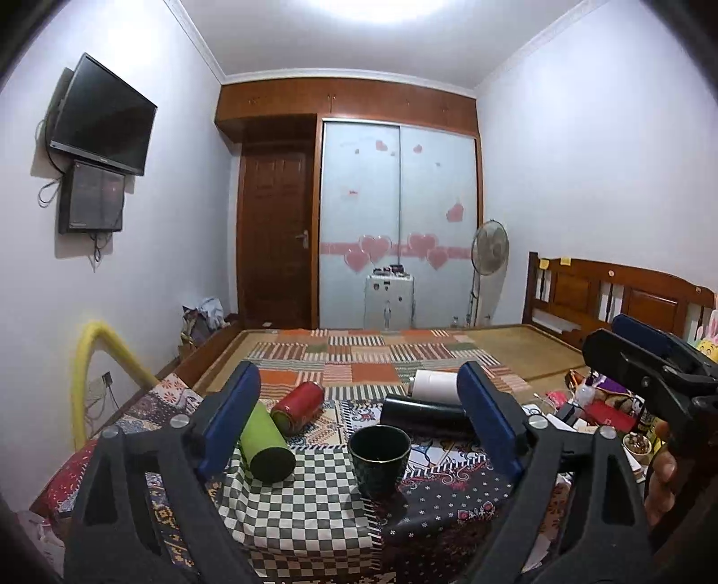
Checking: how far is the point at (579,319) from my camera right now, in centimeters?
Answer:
120.1
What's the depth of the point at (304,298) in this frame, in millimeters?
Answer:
2979
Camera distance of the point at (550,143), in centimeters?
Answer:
132.5
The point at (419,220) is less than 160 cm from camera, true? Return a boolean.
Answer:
false
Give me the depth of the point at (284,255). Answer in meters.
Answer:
2.895
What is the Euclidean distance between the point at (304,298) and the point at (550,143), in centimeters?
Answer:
273.0
